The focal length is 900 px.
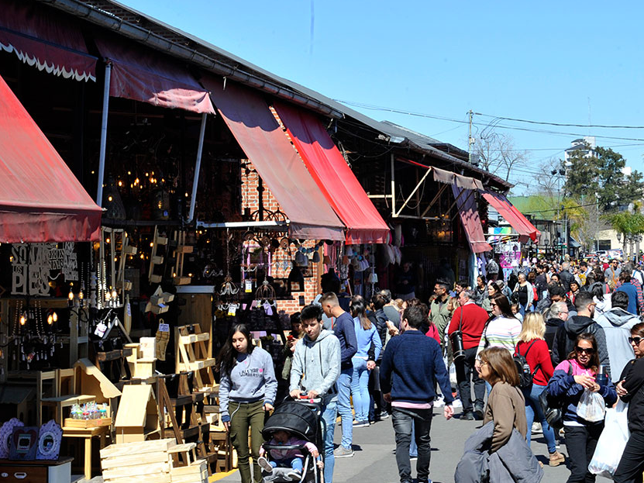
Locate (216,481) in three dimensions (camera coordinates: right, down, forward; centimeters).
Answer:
(-117, 266, 1001)

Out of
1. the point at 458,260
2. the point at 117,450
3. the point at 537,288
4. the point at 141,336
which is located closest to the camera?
the point at 117,450

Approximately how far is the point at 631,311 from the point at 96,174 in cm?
1198

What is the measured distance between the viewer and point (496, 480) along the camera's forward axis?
5.91 meters

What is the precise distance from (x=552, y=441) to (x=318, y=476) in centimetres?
333

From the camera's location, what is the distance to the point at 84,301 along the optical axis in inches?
380

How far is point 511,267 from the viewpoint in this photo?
3800cm

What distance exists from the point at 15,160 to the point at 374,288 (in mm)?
14009

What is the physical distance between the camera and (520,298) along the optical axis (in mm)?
20478

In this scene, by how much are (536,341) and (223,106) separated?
15.3 feet

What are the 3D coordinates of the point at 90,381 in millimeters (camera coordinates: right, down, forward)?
(-2407, 1454, 9510)

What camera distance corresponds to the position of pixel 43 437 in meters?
7.41

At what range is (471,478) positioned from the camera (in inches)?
234

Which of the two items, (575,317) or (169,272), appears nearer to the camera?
(575,317)

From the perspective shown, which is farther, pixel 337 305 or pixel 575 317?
pixel 337 305

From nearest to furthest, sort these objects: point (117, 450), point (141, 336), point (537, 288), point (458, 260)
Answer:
point (117, 450) < point (141, 336) < point (537, 288) < point (458, 260)

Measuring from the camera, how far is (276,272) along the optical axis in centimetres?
1755

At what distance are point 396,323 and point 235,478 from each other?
4.51 metres

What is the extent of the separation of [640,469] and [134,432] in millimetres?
5063

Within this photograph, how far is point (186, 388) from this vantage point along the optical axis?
10.6 meters

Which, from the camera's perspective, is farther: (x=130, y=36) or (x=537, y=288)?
(x=537, y=288)

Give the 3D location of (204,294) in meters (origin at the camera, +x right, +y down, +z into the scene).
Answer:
(-1.51, 0.69, 11.70)

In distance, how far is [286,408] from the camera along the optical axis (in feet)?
27.9
